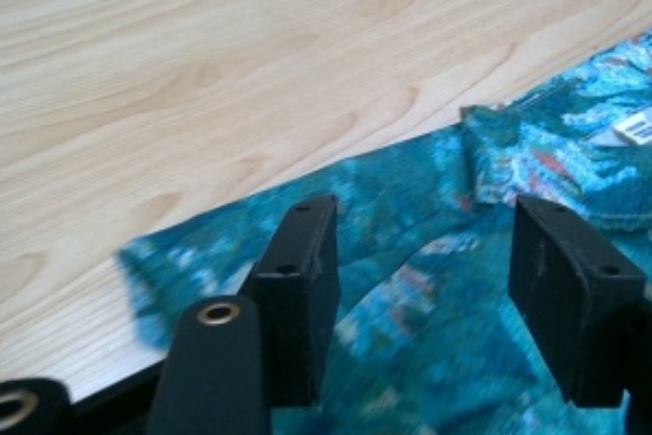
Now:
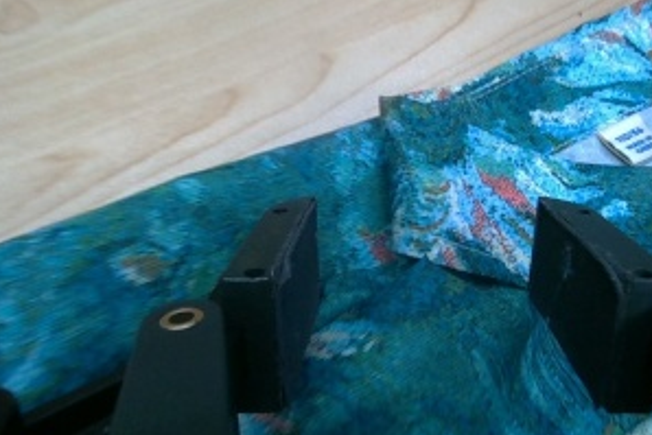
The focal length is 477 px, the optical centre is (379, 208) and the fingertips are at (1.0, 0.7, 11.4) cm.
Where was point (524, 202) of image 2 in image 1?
[562, 169]
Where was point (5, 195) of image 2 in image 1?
[222, 183]
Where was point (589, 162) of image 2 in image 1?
[607, 145]
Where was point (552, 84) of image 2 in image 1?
[576, 96]
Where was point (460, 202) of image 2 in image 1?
[520, 169]
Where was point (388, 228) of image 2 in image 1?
[471, 191]
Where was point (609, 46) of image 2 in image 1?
[616, 68]
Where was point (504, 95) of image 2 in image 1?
[542, 105]
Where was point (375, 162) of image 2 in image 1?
[459, 150]
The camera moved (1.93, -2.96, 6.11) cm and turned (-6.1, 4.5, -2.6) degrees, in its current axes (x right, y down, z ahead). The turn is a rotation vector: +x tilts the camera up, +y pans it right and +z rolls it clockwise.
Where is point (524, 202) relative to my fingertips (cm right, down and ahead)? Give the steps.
Same point in image 1: (562, 169)
Lens distortion: small
Corrected for the turn = (562, 169) rotated by (6.1, -4.5, 2.6) degrees = (525, 126)
Disparity in y = 126 − 202 = -76 px
Pixels from centre = 126 − 208 = -82 px
Depth = (focal length × move down − pixels from centre × move ahead) ÷ disparity = (477 × (-2.96) − (-82) × 6.11) ÷ (-76) = (-1411.92 − (-501.02)) ÷ (-76) = -910.9 ÷ (-76) = 12.0 cm
Right of the camera = (x − centre x) × depth ÷ focal length = (524 − 379) × 12.0 ÷ 477 = 3.6 cm
Down from the camera = (y − centre y) × depth ÷ focal length = (202 − 208) × 12.0 ÷ 477 = -0.2 cm
Offset = (right, down, depth) − fingertips = (3.6, -0.2, 12.0) − (1.0, 0.7, 11.4) = (2.6, -0.9, 0.6) cm
Between the fingers? maybe
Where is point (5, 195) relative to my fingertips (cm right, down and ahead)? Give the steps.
Same point in image 1: (222, 183)
Lens distortion: small
Corrected for the turn = (222, 183) rotated by (6.1, -4.5, 2.6) degrees = (180, 122)
Disparity in x = 180 − 5 = 175 px
Pixels from centre = 180 − 379 = -199 px
Depth = (focal length × move right − pixels from centre × move ahead) ÷ disparity = (477 × 1.93 − (-199) × 6.11) ÷ 175 = (920.61 − (-1215.89)) ÷ 175 = 2136.5 ÷ 175 = 12.2 cm
Right of the camera = (x − centre x) × depth ÷ focal length = (5 − 379) × 12.2 ÷ 477 = -9.6 cm
Down from the camera = (y − centre y) × depth ÷ focal length = (195 − 208) × 12.2 ÷ 477 = -0.3 cm
Offset = (right, down, depth) − fingertips = (-9.6, -0.3, 12.2) − (1.0, 0.7, 11.4) = (-10.6, -1.0, 0.8) cm
Between the fingers? no
